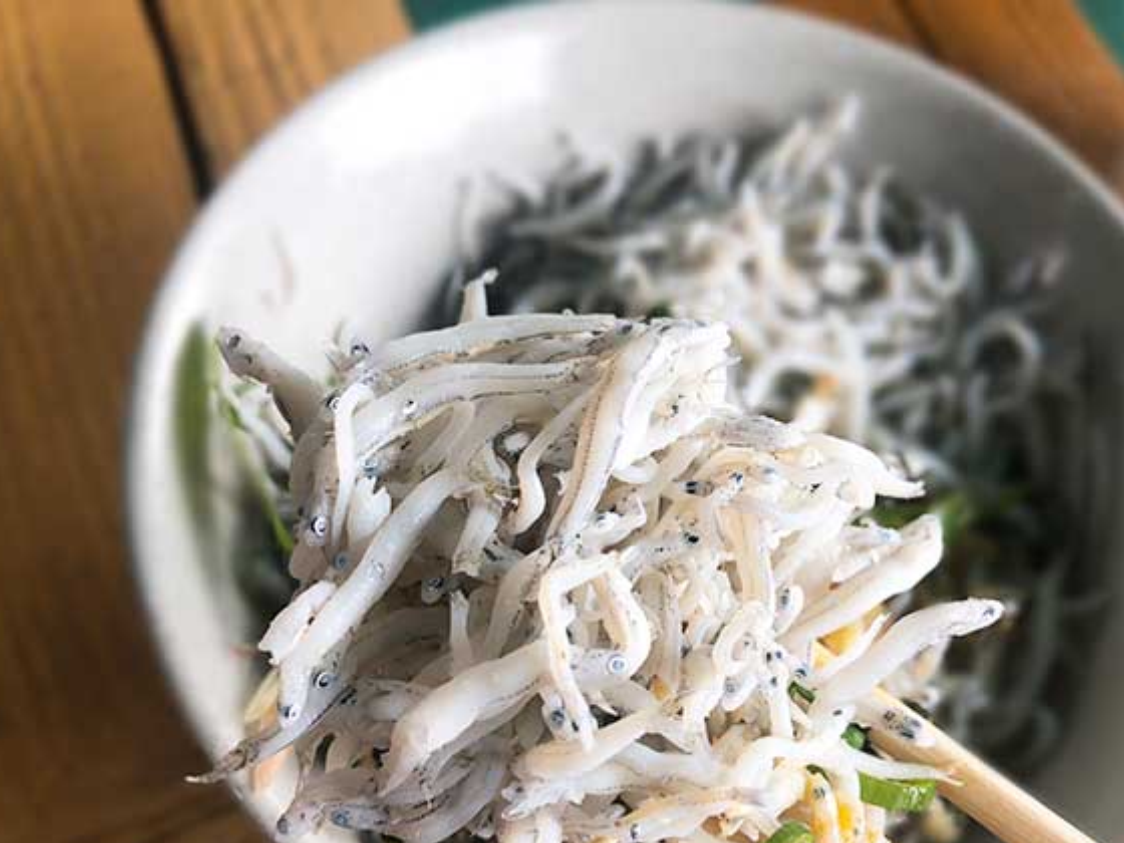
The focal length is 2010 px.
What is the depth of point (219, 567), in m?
0.22
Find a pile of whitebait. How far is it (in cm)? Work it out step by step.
Location: (589, 619)
Edge pixels: (221, 348), (938, 775)
Size in pixels = √((938 - 221)² + (775 - 348)²) = 835 px
Actual size ≈ 7.0 cm
Depth = focal length · actual size / size in pixels = 2010 · 7.0 / 835 = 16.9 cm
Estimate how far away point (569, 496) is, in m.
0.16
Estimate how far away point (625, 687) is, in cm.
16.5
